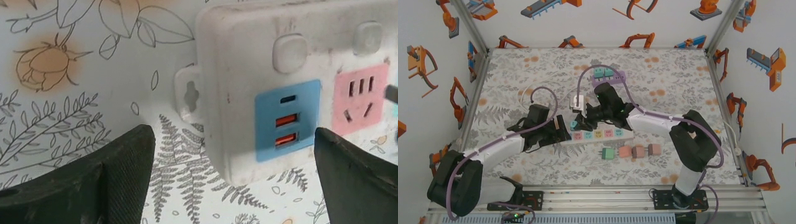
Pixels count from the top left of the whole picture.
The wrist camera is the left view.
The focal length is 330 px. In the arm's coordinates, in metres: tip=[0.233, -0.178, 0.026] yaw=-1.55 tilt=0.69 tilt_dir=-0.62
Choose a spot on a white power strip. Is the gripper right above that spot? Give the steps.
White power strip: at (300, 49)
Going straight down, the gripper lands at: (232, 132)
Error right in the picture ≈ 0.025 m
Error up in the picture ≈ 0.038 m
Picture right, in the arm's axes = (cos(yaw), sin(yaw)) = (cos(-1.55), sin(-1.55)) = (0.021, -1.000)
Picture up, in the arm's axes = (-sin(yaw), cos(yaw)) = (1.000, 0.021)
Move = error right · picture right + error up · picture up = 0.025 · (0.021, -1.000) + 0.038 · (1.000, 0.021) = (0.039, -0.024) m
Goal = tip + move = (0.233, -0.178) + (0.039, -0.024) = (0.272, -0.202) m
Distance to move = √(0.039² + (-0.024)²) = 0.046 m
Lined up (within 0.02 m)? 0.046 ≥ 0.02, so no
